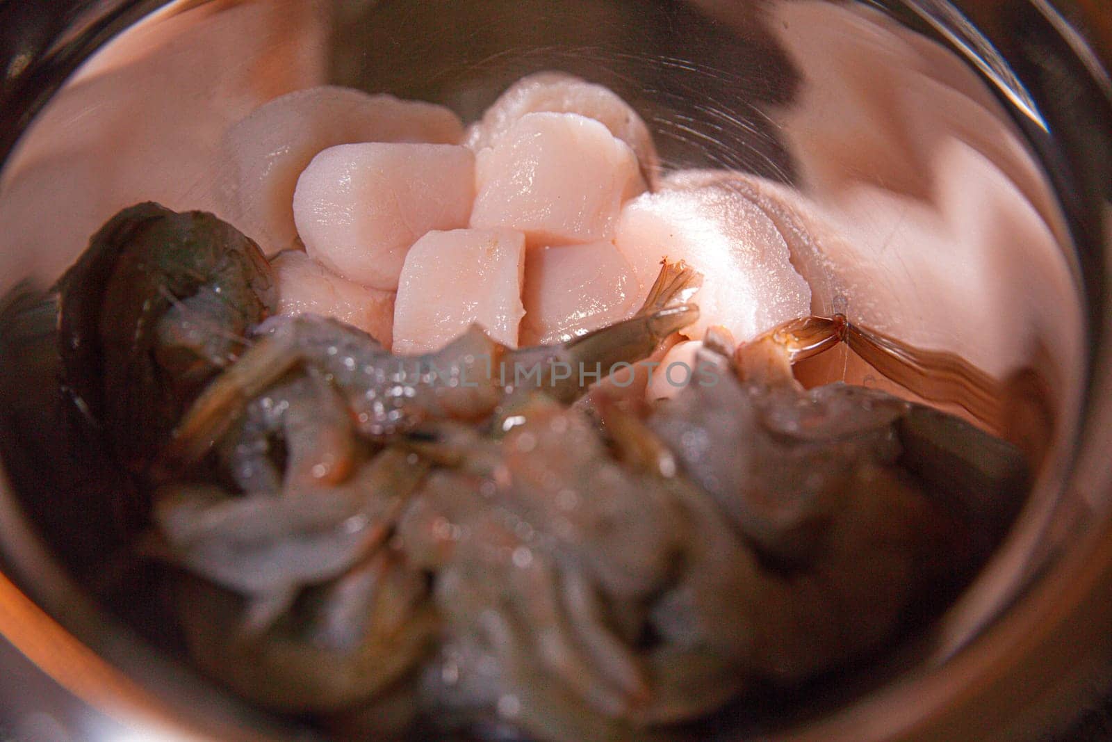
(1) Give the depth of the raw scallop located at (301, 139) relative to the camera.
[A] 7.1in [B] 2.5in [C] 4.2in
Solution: [A]
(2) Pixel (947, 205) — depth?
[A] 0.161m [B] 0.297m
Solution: [A]
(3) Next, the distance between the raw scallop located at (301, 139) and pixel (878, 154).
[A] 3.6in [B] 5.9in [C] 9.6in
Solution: [A]
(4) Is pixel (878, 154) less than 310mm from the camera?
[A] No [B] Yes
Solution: [B]
